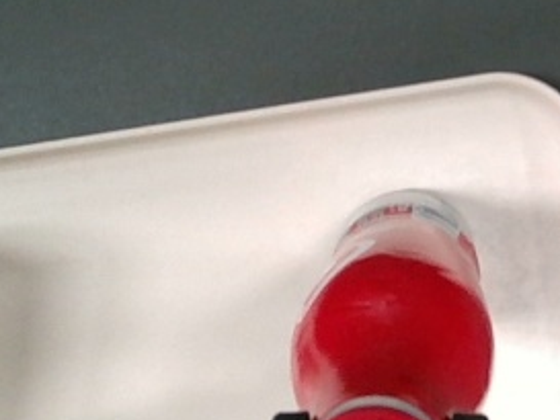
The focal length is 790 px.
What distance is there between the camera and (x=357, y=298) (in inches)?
6.71

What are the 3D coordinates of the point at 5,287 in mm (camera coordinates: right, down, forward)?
(-107, 31, 339)

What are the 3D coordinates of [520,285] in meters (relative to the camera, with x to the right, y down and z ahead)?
(0.091, 0.029, 0.290)

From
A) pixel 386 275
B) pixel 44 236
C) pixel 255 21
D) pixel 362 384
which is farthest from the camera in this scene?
pixel 44 236

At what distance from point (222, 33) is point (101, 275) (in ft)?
0.350

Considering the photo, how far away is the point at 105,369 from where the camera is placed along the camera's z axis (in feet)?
1.088

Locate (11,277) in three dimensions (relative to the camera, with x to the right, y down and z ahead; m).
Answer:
(-0.105, 0.027, 0.338)

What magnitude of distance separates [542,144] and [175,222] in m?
0.145

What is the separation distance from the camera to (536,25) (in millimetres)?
285

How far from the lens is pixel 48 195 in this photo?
33.3 cm

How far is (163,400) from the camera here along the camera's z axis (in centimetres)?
32.7

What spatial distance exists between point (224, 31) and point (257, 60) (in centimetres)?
1.7

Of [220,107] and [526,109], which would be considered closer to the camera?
[526,109]

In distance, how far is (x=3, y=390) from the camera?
0.342m

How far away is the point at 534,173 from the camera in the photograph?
0.287m

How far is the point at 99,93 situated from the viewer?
326mm

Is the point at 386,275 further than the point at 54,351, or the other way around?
the point at 54,351

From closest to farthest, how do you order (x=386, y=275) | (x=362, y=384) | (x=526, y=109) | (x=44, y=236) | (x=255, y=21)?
1. (x=362, y=384)
2. (x=386, y=275)
3. (x=526, y=109)
4. (x=255, y=21)
5. (x=44, y=236)

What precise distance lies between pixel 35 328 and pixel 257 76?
0.134m

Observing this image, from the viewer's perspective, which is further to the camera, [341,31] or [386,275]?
[341,31]

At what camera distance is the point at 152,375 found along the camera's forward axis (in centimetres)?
32.7

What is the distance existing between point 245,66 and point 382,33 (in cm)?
5.5

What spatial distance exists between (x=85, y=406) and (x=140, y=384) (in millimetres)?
25
